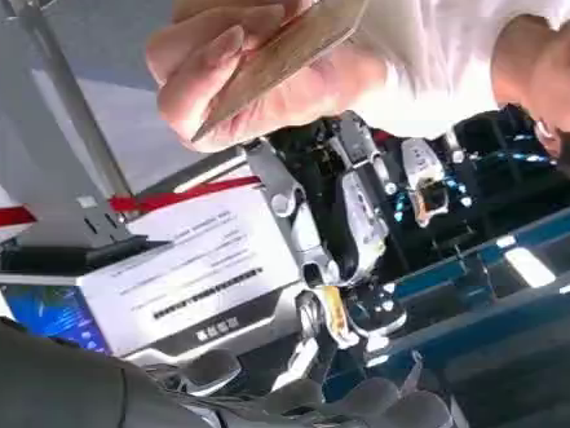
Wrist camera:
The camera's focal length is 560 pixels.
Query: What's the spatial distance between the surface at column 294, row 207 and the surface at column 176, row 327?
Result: About 512cm
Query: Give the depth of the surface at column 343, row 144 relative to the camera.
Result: About 221cm
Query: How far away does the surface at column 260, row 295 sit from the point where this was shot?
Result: About 646cm
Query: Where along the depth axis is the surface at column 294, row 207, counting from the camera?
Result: About 187cm
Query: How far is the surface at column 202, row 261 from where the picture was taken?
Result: About 662cm
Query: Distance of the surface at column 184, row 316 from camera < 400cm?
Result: No
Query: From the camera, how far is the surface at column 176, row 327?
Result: About 663cm
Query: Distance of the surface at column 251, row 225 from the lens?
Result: About 654cm
